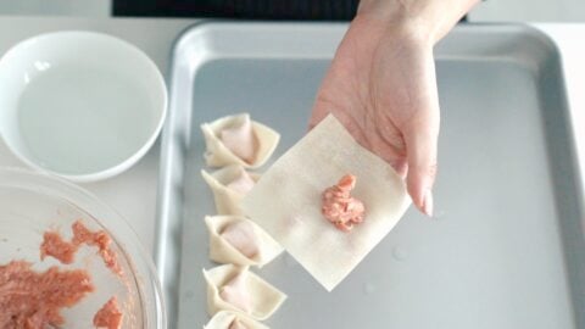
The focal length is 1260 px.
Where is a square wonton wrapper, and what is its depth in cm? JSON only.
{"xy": [304, 201], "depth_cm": 89.1}
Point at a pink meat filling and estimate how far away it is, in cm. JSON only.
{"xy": [343, 205], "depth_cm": 86.6}
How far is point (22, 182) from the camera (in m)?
0.838
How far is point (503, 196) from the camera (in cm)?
95.3
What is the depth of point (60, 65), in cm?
96.1
